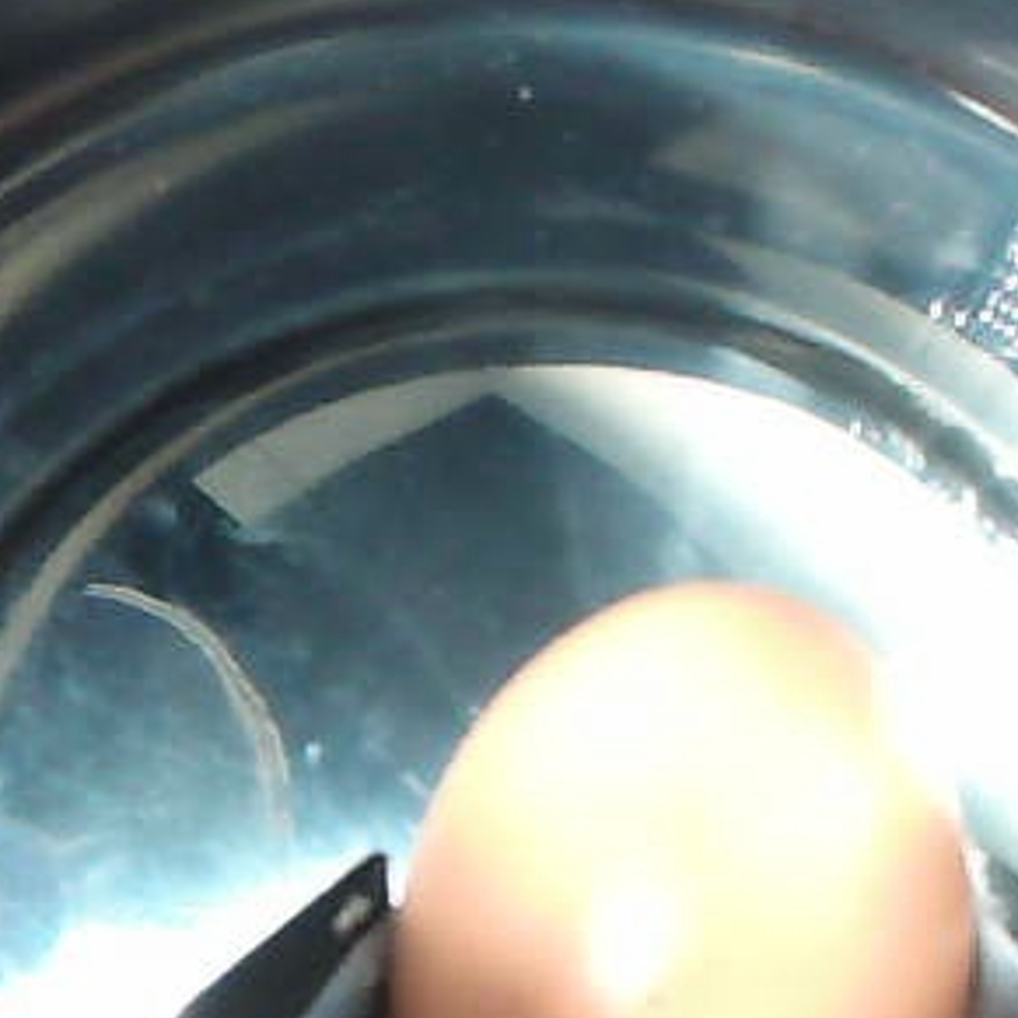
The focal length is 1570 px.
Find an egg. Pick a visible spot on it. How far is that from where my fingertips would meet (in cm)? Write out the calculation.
Where the fingertips would meet: at (673, 893), depth ≈ 13.4 cm
Egg: at (683, 942), depth ≈ 9.6 cm
Forward = object depth - fingertip depth = 9.6 - 13.4 = -3.8 cm
Right of the fingertips ≈ 0.1 cm
Down from the fingertips ≈ -0.4 cm
Straight-line distance = sqrt(forward^2 + right^2 + down^2) = sqrt((-3.8)^2 + 0.1^2 + (-0.4)^2) = 3.8 cm
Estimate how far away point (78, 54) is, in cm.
15.2
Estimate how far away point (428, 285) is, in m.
0.18
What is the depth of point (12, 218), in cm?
16.4
